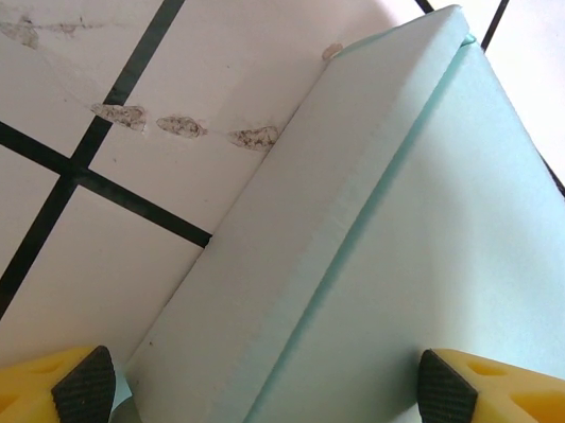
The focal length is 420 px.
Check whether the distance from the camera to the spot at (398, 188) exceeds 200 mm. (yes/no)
No

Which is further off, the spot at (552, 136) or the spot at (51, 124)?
The spot at (552, 136)

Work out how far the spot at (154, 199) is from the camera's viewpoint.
Around 97 mm

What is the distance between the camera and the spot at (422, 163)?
Around 86 mm

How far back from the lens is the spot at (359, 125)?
Around 83 mm

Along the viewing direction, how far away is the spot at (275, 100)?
Around 112 mm

